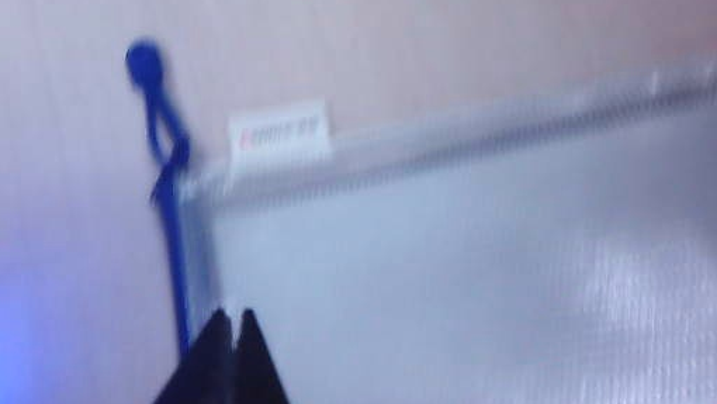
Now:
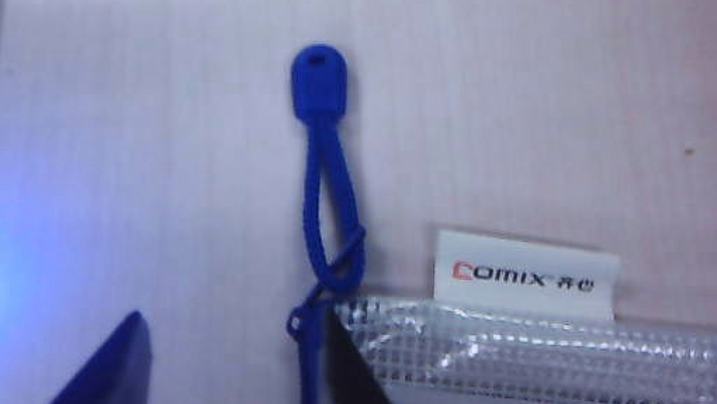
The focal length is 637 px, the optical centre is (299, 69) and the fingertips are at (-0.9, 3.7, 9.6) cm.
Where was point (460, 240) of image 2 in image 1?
[242, 121]
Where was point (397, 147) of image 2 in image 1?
[197, 83]
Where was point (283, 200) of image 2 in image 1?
[135, 138]
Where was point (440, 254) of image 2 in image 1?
[233, 132]
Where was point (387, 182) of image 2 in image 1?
[196, 104]
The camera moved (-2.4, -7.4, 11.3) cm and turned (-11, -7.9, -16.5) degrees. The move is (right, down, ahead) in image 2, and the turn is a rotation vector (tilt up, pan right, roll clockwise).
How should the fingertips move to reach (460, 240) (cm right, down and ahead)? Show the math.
Same point in image 1: (242, 121)
Lens distortion: small
Corrected for the turn = (242, 121) rotated by (11, 7.9, 16.5) degrees = (334, -6)
Parallax in y = -6 - 240 = -246 px
Pixels from centre = -6 - 69 = -75 px
Depth = (focal length × move down - pixels from centre × move ahead) / parallax = (637 × (-7.4) - (-75) × 11.3) / (-246) = (-4713.8 - (-847.5)) / (-246) = -3866.3 / (-246) = 15.7 cm
Right of the camera = (x - centre x) × depth / focal length = (460 - 299) × 15.7 / 637 = 4.0 cm
Down from the camera = (y - centre y) × depth / focal length = (240 - 69) × 15.7 / 637 = 4.2 cm
From the fingertips = (right, down, depth) - fingertips = (4.0, 4.2, 15.7) - (-0.9, 3.7, 9.6) = (4.9, 0.5, 6.1) cm
Would the fingertips close on that exact spot? no
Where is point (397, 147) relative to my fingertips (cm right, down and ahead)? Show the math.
Same point in image 1: (197, 83)
Lens distortion: small
Corrected for the turn = (197, 83) rotated by (11, 7.9, 16.5) degrees = (302, -56)
Parallax in y = -56 - 147 = -203 px
Pixels from centre = -56 - 69 = -125 px
Depth = (focal length × move down - pixels from centre × move ahead) / parallax = (637 × (-7.4) - (-125) × 11.3) / (-203) = (-4713.8 - (-1412.5)) / (-203) = -3301.3 / (-203) = 16.3 cm
Right of the camera = (x - centre x) × depth / focal length = (397 - 299) × 16.3 / 637 = 2.5 cm
Down from the camera = (y - centre y) × depth / focal length = (147 - 69) × 16.3 / 637 = 2.0 cm
From the fingertips = (right, down, depth) - fingertips = (2.5, 2.0, 16.3) - (-0.9, 3.7, 9.6) = (3.4, -1.7, 6.7) cm
Would the fingertips close on that exact spot? no
